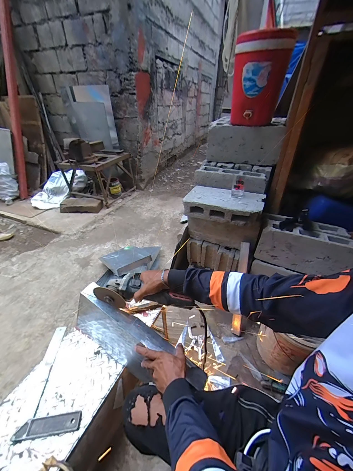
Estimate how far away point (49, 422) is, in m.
0.687
